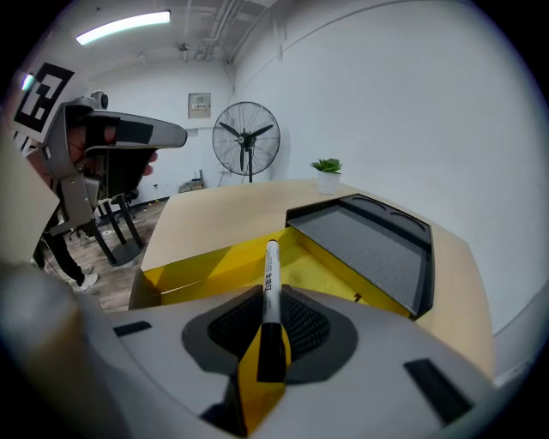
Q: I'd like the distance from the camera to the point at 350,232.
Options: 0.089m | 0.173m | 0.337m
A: 0.173m
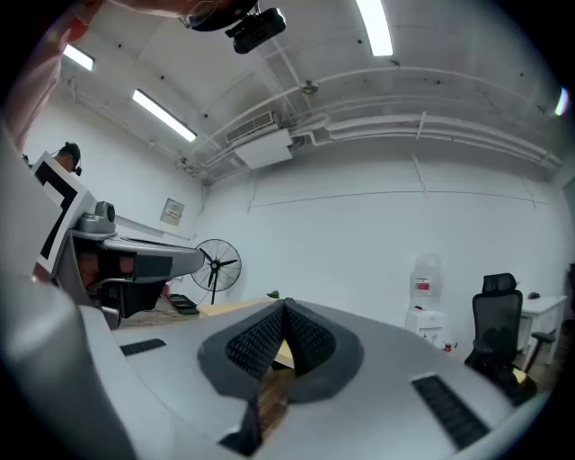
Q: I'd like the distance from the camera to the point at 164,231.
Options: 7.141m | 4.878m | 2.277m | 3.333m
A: 2.277m
